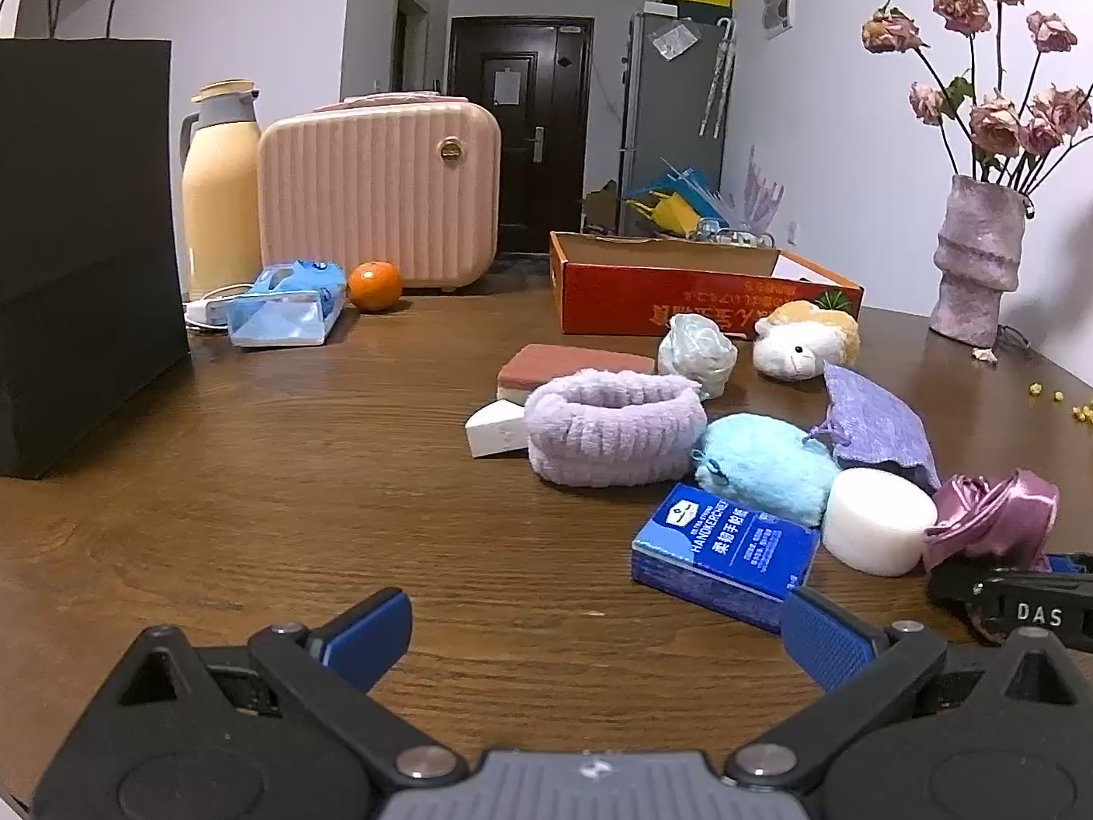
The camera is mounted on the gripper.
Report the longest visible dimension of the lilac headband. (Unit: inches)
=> 3.8 inches
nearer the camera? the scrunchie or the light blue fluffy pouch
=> The scrunchie
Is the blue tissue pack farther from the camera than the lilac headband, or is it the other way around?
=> The lilac headband
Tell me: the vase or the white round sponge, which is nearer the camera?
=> The white round sponge
